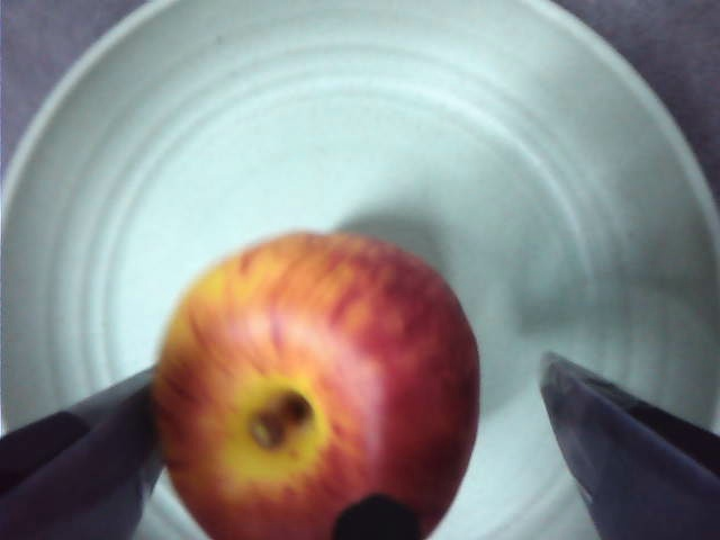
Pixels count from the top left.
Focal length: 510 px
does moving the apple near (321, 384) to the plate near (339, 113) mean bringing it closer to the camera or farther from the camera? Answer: Farther.
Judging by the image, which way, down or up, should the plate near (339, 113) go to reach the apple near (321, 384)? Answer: Down.
